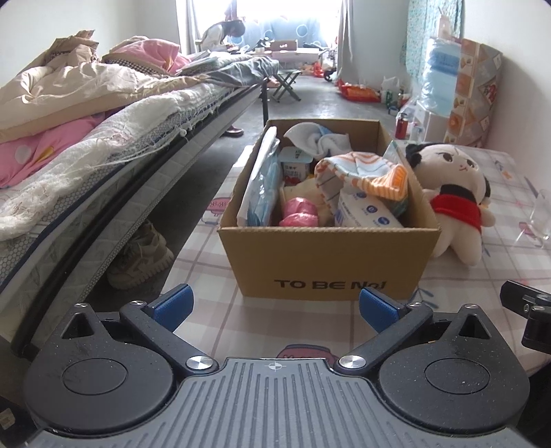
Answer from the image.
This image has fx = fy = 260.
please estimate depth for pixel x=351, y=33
~202.5 cm.

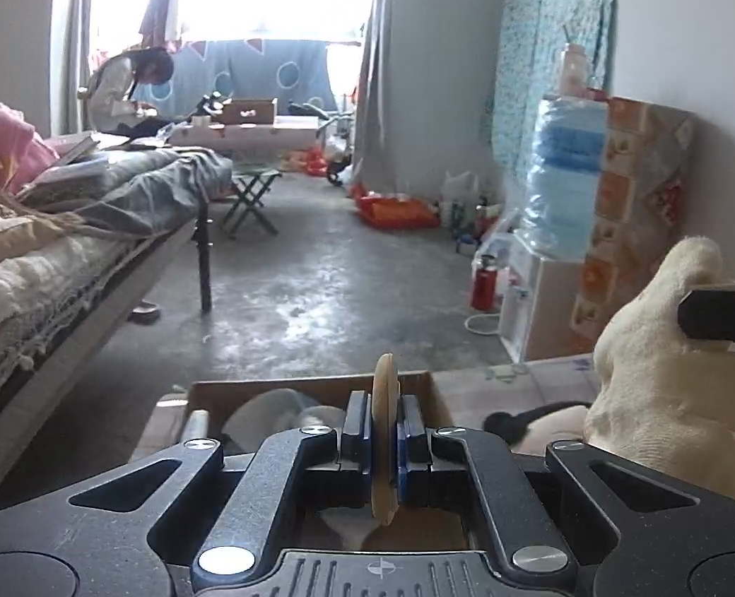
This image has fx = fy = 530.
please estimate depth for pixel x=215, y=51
~364.6 cm.

